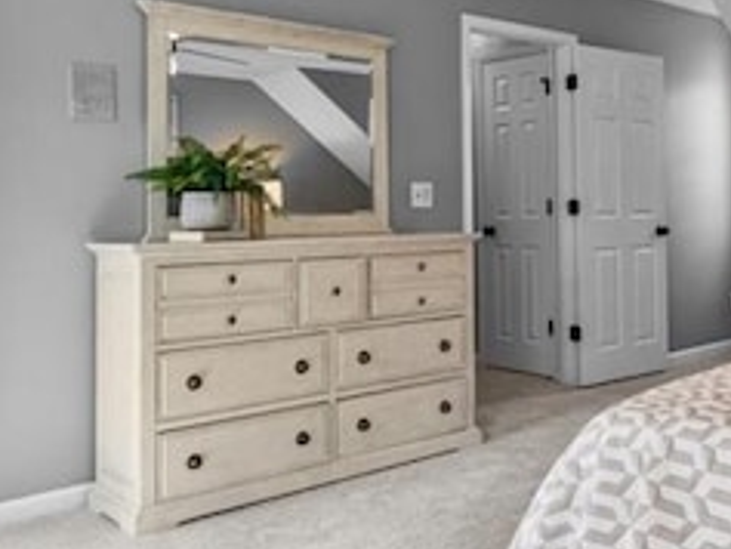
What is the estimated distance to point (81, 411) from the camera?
3.69m

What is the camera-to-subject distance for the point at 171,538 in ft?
10.7

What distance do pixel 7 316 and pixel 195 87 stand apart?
1119mm

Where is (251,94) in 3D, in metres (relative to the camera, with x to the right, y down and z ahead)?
(-0.46, -0.80, 3.95)

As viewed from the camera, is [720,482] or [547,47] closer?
[720,482]

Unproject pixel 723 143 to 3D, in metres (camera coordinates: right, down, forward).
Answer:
(2.66, -0.97, 5.99)

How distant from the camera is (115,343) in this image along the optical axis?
3.51 m

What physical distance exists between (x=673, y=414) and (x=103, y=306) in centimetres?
250

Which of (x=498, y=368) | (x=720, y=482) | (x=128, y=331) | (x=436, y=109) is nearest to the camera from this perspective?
(x=720, y=482)

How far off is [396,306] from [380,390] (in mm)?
356

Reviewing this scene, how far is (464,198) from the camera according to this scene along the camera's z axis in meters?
4.64

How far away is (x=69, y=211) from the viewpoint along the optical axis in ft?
11.9

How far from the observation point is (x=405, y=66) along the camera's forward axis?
4.42 meters

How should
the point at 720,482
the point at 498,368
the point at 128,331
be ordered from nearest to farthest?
the point at 720,482 → the point at 128,331 → the point at 498,368

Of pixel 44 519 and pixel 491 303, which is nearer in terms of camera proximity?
pixel 44 519

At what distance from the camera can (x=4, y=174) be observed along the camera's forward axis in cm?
350

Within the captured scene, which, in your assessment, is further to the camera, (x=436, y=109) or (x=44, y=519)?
(x=436, y=109)

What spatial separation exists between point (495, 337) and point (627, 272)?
104 centimetres

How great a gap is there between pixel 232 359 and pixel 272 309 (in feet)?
0.77

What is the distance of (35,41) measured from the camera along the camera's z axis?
3529 millimetres

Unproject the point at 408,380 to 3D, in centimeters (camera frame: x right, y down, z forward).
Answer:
(22, 46, 393)

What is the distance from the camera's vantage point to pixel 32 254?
358 cm

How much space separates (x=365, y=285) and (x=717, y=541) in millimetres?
2399
